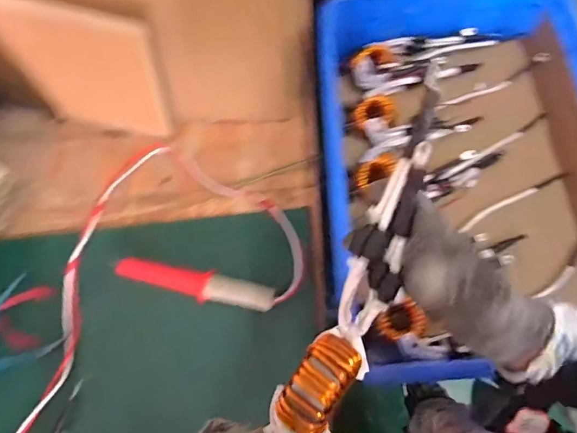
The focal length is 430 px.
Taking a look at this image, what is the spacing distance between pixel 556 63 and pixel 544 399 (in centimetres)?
57.8

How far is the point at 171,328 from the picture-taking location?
2.403ft

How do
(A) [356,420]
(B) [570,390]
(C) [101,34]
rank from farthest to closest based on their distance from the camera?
(A) [356,420] > (C) [101,34] > (B) [570,390]

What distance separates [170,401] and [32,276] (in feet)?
0.933

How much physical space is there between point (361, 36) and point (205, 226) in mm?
445

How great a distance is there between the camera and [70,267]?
26.81 inches

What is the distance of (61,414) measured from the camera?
0.666 metres

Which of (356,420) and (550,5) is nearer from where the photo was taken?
(550,5)

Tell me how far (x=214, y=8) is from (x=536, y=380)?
0.607m

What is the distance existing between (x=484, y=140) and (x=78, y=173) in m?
0.685

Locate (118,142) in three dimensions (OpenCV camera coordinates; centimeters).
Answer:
(-29.7, -13.5, 78.8)

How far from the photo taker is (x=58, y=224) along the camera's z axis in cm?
71.6

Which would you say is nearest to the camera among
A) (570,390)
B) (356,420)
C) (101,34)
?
(570,390)

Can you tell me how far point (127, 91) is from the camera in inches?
27.82

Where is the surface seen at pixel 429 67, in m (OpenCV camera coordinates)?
(0.241, -0.254, 0.693)

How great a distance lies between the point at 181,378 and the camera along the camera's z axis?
2.354 feet

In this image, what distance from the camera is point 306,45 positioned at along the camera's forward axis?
0.822 m

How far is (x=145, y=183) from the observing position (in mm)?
754

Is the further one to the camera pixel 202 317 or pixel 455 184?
pixel 202 317

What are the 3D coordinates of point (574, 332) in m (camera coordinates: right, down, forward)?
(0.196, 0.079, 0.288)

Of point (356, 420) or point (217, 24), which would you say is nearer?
point (217, 24)

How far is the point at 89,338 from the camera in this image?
710 millimetres

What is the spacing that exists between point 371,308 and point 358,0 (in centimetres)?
58.5
